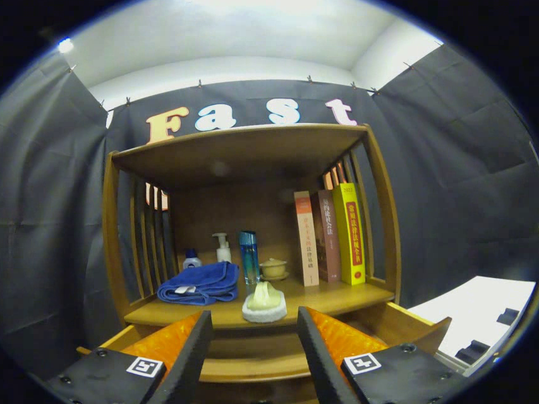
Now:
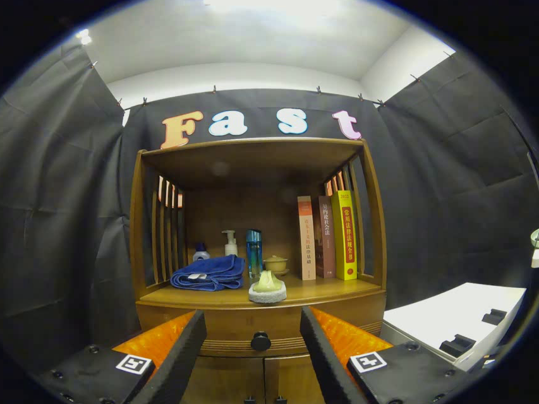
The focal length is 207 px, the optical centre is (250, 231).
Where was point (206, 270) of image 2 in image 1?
[196, 281]
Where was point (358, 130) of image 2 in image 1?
[354, 119]
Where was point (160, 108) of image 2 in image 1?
[144, 107]
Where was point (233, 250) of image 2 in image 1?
[226, 255]
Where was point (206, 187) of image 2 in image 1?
[193, 187]
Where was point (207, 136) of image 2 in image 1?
[193, 131]
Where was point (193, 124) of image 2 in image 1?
[179, 121]
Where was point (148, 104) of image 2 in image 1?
[131, 104]
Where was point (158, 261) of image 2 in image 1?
[142, 271]
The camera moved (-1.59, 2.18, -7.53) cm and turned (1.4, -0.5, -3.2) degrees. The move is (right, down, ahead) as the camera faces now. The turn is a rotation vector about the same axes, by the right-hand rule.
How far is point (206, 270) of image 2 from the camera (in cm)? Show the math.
Same point in image 1: (196, 281)
Lens distortion: too large to triangulate
Depth: about 55.7 cm
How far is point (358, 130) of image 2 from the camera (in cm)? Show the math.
Same point in image 1: (354, 119)
Lens distortion: too large to triangulate
Depth: about 122.4 cm
